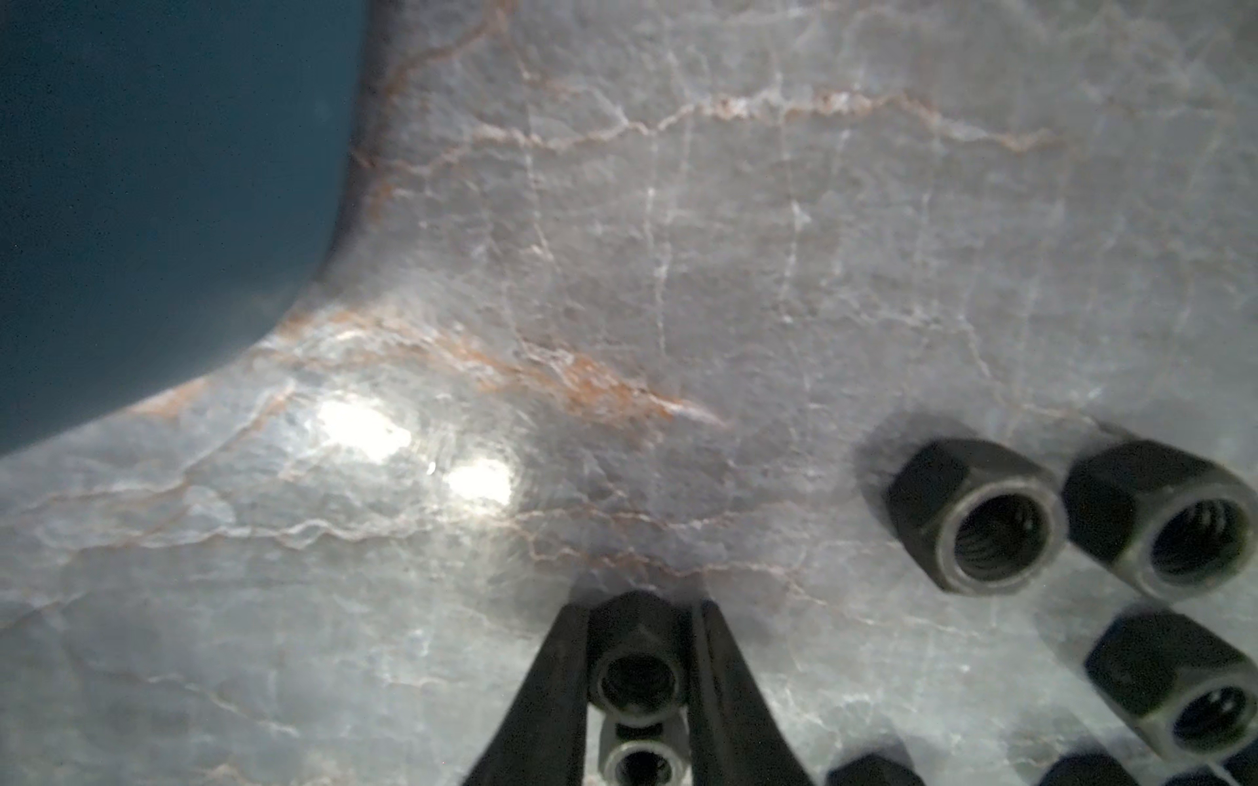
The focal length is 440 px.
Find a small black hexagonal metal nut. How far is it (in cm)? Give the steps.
Pixel: (635, 623)
Edges: (589, 658), (684, 658)
Size in the image = 684 - 589 = 95 px
True size ≈ 1.8 cm
Depth = focal length × true size / size in the image = 440 × 1.8 / 95 = 8.3 cm
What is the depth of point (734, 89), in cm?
6.9
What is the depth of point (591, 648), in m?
0.086
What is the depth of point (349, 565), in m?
0.091
